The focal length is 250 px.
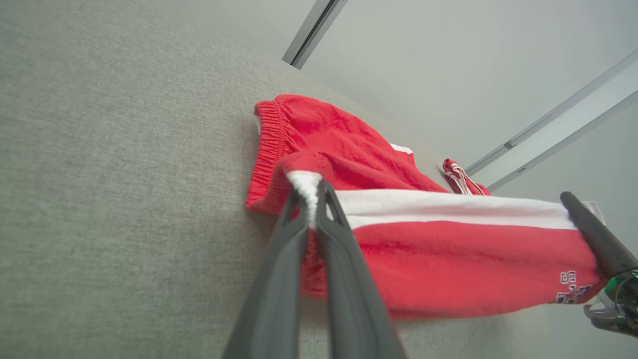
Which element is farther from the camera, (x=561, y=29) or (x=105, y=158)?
(x=561, y=29)

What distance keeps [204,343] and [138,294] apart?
0.038m

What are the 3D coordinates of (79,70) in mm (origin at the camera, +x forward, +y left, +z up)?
(150, 155, 70)

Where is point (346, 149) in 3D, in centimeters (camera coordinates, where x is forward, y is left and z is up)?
(23.8, -2.8, 3.0)

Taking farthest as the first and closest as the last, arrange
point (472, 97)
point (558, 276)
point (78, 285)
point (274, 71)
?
point (472, 97) > point (274, 71) > point (558, 276) > point (78, 285)

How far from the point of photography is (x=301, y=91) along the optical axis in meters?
0.329

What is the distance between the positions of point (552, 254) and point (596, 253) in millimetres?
61

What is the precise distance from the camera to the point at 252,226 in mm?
162

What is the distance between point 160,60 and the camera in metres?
0.201

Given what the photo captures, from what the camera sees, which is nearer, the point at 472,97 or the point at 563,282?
the point at 563,282

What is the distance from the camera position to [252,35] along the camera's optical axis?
624mm

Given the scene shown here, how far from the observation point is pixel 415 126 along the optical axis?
990mm

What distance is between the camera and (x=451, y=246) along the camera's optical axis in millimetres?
165

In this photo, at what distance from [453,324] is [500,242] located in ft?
0.370

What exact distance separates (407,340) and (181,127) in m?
0.231

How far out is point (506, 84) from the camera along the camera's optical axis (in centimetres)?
88.9

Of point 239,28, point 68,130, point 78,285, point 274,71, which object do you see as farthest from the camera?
point 239,28

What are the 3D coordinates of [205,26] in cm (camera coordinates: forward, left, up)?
(29.1, 13.9, 18.7)

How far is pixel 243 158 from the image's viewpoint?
19.1cm

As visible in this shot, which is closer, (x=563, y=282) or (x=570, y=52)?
(x=563, y=282)

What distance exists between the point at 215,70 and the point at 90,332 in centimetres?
22.4

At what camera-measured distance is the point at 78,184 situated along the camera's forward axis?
0.382 feet

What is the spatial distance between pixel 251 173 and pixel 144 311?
10.5cm
